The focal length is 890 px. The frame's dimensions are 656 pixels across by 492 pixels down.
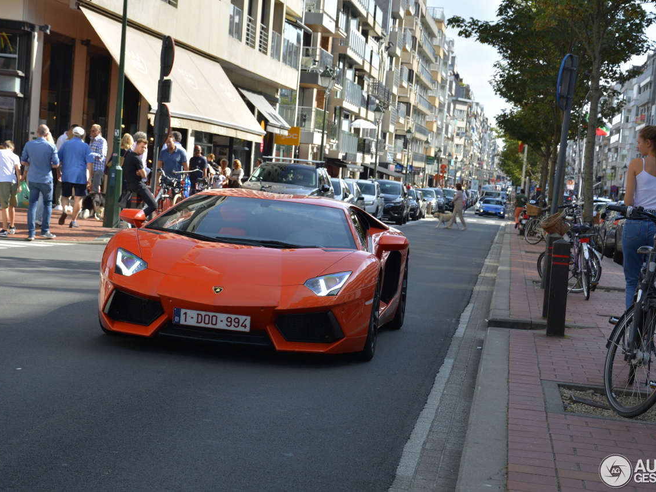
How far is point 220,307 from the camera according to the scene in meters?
6.22

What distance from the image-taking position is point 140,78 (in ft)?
70.7

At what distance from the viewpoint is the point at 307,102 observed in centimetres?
5293

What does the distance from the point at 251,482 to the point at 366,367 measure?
9.67ft

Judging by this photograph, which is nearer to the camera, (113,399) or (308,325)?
(113,399)

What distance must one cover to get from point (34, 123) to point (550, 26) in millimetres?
13918

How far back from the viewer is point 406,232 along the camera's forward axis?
30433mm

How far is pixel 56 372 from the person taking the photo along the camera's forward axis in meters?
5.79

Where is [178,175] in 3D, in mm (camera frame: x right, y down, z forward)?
(-3246, -1541, 19377)

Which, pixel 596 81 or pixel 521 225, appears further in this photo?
pixel 521 225

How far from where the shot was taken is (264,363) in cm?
661

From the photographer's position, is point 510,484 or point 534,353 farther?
point 534,353

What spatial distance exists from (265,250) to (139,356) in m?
1.24

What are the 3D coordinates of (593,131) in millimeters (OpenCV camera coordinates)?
(5651, -2427, 19084)

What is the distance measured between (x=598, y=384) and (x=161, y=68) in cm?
1132

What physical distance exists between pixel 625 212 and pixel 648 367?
1531 millimetres

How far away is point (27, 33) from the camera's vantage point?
20.3 meters

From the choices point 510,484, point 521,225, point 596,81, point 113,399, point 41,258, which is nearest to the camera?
point 510,484

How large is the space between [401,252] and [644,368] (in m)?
3.46

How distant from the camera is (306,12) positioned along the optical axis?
167ft

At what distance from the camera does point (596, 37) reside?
62.6 feet

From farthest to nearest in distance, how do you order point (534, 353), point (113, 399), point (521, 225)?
point (521, 225) > point (534, 353) > point (113, 399)

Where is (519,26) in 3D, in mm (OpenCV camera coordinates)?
(6469, -7425, 30300)
